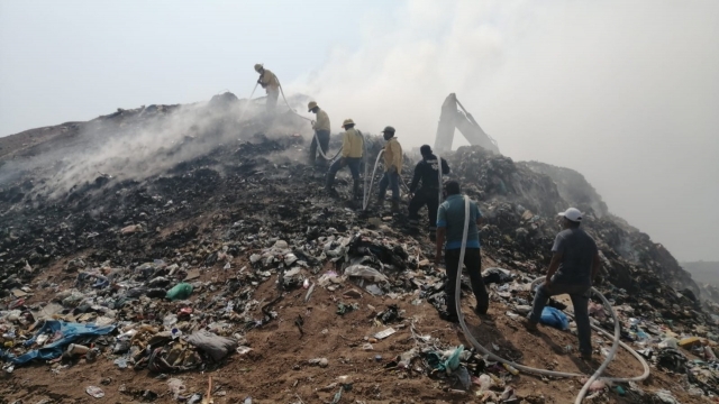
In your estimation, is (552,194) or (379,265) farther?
(552,194)

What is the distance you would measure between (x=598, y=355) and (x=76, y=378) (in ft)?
16.8

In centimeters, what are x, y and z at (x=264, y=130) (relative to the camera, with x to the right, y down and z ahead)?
(-341, -256, 1398)

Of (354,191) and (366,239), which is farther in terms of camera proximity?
(354,191)

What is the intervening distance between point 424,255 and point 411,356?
307cm

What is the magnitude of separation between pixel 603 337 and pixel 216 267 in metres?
5.33

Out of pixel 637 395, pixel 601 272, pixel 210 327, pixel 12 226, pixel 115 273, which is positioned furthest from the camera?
pixel 12 226

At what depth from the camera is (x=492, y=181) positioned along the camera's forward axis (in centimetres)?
1145

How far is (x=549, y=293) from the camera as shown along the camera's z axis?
4070 millimetres

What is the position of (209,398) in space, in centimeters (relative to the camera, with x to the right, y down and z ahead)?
(-122, 161, 318)

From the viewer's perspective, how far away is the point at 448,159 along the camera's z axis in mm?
13516

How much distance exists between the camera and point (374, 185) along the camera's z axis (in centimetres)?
1022

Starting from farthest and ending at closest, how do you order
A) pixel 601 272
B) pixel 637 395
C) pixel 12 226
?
1. pixel 12 226
2. pixel 601 272
3. pixel 637 395

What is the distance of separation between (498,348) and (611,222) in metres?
10.8

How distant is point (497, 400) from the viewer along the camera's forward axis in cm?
301

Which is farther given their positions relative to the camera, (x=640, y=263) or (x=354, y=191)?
(x=640, y=263)

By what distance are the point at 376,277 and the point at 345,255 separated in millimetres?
693

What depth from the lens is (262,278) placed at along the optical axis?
5.37 meters

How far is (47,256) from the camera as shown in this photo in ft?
24.8

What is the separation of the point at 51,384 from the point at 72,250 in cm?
520

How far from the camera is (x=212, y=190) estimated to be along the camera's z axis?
9.73 meters

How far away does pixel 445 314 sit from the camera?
422cm

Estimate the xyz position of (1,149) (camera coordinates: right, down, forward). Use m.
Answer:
(-14.63, -2.14, 15.91)
